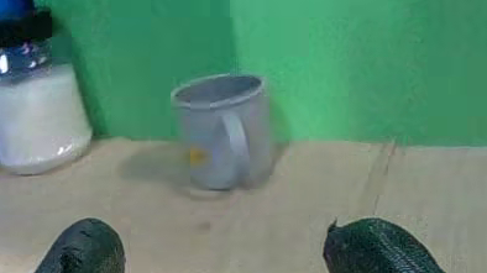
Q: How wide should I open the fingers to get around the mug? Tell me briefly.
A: Probably around 0.078 m.
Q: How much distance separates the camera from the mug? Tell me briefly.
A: 0.408 m.
